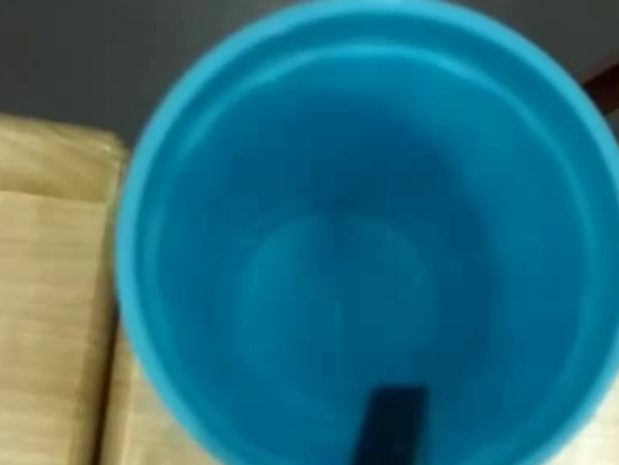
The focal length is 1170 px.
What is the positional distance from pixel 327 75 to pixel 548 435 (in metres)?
0.070

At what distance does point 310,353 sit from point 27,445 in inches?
3.04

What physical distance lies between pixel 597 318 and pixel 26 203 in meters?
0.182

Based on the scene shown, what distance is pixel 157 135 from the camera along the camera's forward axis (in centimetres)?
17.0

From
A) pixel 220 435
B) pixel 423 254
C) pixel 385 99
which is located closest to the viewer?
pixel 220 435

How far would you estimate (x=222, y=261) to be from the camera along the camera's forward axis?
0.835 feet

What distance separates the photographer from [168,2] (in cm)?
139.0

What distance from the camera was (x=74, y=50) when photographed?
1.374 meters

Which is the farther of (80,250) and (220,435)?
(80,250)

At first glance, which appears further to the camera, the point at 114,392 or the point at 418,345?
the point at 114,392

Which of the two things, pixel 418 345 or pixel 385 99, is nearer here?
pixel 385 99

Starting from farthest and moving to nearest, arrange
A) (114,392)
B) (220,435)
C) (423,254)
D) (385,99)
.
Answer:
(114,392) > (423,254) > (385,99) > (220,435)

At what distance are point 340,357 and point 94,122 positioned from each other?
3.640ft

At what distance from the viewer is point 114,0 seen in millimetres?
1388

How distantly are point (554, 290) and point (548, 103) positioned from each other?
1.46 inches

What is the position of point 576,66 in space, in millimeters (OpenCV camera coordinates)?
(322, -202, 1394)

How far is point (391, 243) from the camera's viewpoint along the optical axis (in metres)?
0.285

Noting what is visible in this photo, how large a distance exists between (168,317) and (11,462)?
14.0 centimetres

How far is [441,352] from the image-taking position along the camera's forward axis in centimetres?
27.2

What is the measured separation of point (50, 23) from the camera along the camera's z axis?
1.378 meters

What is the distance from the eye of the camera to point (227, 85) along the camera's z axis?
0.180 m

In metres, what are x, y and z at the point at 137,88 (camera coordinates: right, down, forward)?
(-0.182, -0.157, 1.369)

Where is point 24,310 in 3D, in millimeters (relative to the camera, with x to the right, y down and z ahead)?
(-70, 20, 313)
